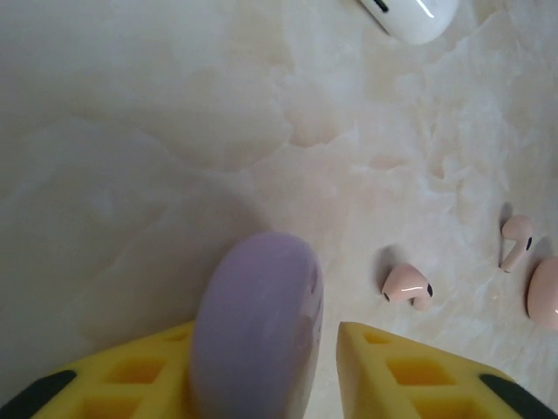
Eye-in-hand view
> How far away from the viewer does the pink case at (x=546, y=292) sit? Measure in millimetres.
around 211 mm
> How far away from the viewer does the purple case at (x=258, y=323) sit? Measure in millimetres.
around 62 mm
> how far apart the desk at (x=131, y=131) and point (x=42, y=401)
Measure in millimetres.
around 55 mm
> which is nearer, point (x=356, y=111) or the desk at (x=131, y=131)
the desk at (x=131, y=131)
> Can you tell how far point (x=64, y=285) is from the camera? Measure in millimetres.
around 74 mm
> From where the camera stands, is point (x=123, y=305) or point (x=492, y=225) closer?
point (x=123, y=305)
